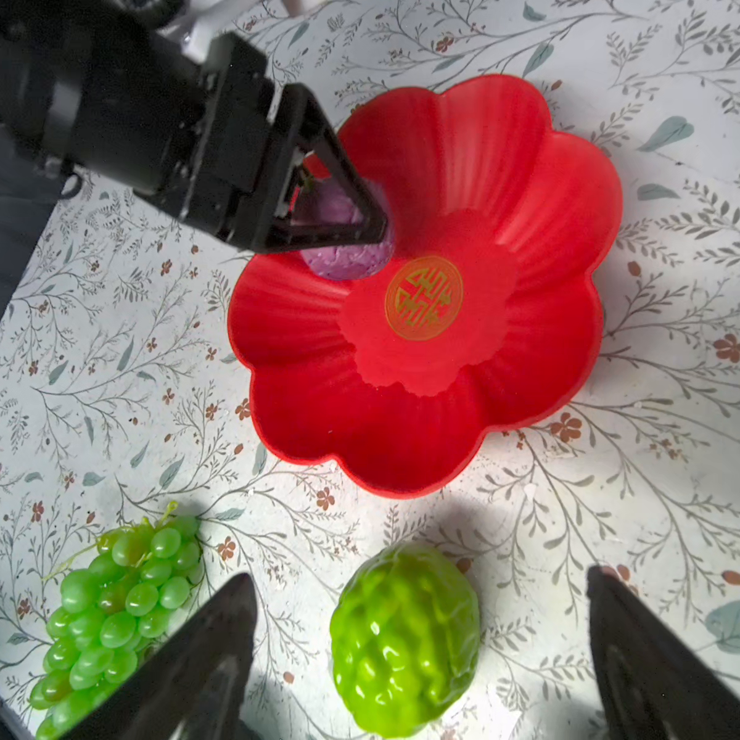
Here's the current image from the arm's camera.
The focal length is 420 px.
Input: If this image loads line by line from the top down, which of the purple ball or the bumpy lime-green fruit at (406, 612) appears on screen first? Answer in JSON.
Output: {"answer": "the purple ball"}
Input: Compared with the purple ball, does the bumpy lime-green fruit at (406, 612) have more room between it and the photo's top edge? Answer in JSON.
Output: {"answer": "yes"}
